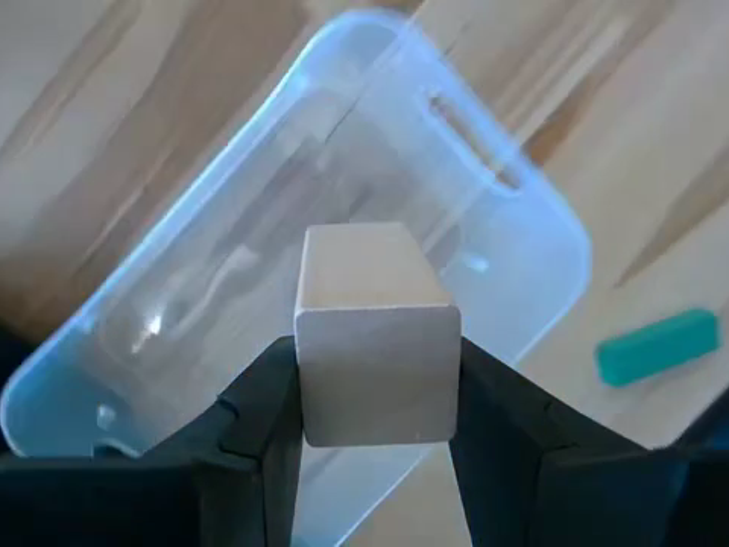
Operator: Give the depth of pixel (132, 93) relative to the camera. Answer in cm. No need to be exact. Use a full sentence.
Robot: Measured from the camera, pixel (132, 93) is 21 cm away.
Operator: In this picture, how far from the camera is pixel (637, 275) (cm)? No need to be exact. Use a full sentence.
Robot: Pixel (637, 275) appears at a camera distance of 31 cm.
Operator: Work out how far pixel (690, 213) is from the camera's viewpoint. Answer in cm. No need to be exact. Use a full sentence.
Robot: The camera is separated from pixel (690, 213) by 31 cm.
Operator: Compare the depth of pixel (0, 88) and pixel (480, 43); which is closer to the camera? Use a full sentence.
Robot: Checking pixel (0, 88) against pixel (480, 43), the one with less depth is pixel (0, 88).
